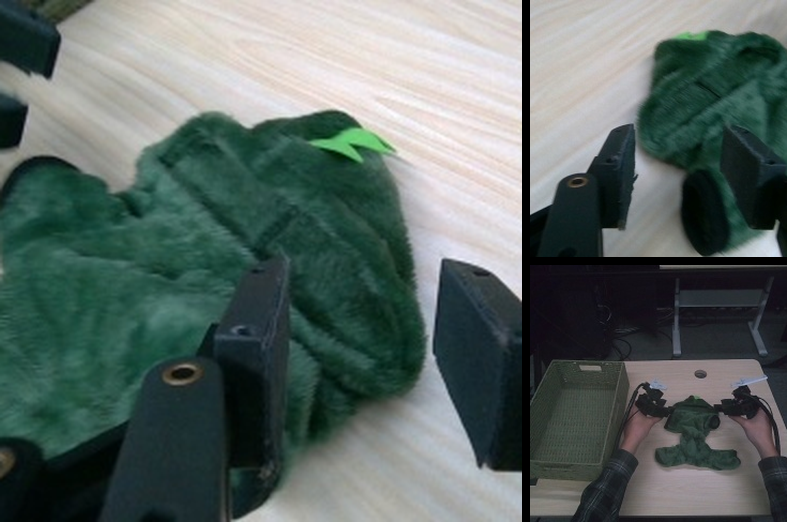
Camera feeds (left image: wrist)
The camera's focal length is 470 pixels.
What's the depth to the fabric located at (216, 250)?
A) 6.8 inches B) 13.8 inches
A

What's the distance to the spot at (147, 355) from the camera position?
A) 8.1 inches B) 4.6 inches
B

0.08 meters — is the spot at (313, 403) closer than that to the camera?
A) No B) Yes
A

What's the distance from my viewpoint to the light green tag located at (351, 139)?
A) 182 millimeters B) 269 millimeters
A

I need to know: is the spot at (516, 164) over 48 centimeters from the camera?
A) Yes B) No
B

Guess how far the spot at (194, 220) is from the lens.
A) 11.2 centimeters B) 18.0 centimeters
B

